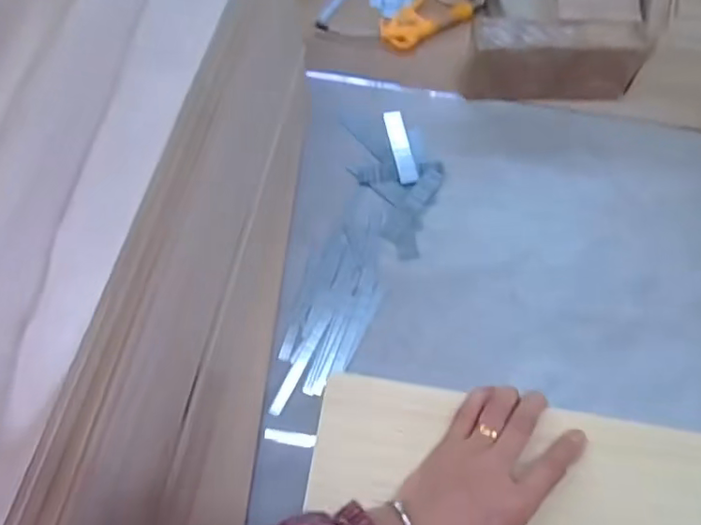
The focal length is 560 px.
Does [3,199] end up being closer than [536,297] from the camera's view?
Yes

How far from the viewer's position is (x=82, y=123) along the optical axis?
1.175ft

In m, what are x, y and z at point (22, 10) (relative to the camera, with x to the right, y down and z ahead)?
(-0.231, -0.177, 0.396)

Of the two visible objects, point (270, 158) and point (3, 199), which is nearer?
point (3, 199)

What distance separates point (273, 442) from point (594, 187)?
0.483 m

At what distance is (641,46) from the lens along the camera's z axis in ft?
2.202

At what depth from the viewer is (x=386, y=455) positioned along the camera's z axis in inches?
16.94

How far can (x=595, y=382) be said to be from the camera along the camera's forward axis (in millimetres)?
596

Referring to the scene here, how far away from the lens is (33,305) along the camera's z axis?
0.314 meters

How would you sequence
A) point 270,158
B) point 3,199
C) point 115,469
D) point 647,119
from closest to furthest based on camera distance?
point 3,199
point 115,469
point 270,158
point 647,119

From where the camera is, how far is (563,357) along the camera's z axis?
0.609 metres

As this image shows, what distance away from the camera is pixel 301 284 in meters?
0.656

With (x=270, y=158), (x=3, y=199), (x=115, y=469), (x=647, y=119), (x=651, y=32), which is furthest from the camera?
(x=647, y=119)

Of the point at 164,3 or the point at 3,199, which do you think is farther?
the point at 164,3

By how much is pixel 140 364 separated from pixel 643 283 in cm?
54.7

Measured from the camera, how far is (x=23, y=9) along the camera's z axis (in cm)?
39.6

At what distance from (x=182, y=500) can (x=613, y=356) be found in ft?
1.521

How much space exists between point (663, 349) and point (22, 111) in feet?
2.073

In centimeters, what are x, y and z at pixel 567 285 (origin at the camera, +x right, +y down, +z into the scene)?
(24.8, 2.6, 64.4)

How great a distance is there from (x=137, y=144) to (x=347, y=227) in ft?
1.173

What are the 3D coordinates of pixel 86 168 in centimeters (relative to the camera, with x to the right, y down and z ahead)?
(-16.2, -5.8, 34.6)

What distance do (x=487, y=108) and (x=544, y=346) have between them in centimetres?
32.5

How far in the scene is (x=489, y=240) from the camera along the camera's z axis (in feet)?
2.217
